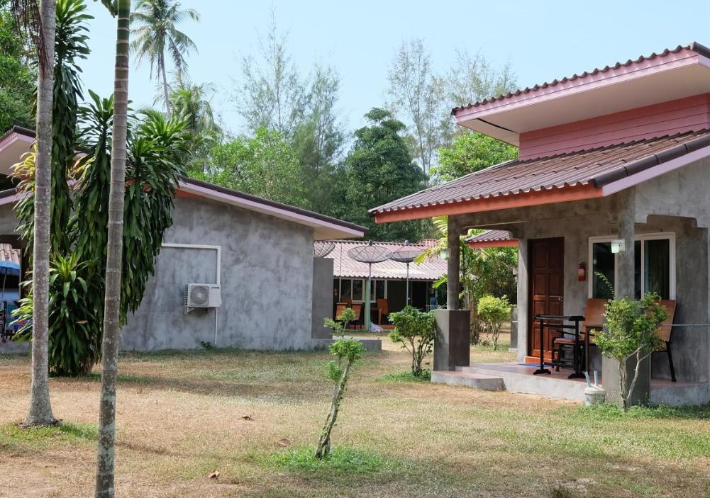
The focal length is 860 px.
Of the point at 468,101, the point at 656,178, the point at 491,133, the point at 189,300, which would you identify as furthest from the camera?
the point at 468,101

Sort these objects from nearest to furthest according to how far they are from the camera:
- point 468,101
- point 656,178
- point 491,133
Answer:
point 656,178, point 491,133, point 468,101

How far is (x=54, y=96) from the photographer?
11.3 meters

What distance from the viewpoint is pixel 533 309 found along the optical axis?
47.1 ft

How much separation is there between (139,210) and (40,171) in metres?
3.72

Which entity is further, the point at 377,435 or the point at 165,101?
the point at 165,101

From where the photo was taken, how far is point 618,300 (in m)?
10.0

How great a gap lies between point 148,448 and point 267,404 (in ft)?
9.75

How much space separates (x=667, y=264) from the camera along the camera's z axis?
11.8 meters

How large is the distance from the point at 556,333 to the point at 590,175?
4.29 meters

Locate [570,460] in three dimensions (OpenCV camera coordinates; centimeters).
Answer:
(186, 183, 735)

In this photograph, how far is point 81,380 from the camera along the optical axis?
1225 cm

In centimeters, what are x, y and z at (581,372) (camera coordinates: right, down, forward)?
(326, 178, 1227)

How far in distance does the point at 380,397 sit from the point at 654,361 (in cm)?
395

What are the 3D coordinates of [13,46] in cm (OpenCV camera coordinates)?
(-891, -530, 2271)

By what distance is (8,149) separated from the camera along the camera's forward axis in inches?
679

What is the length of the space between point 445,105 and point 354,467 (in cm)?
3927

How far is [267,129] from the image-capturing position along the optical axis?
40.6 metres

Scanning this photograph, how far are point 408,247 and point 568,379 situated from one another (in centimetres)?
1928

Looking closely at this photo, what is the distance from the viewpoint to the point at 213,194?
1791 cm

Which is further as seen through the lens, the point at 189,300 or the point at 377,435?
the point at 189,300

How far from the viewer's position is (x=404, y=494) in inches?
237

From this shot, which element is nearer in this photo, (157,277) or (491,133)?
(491,133)
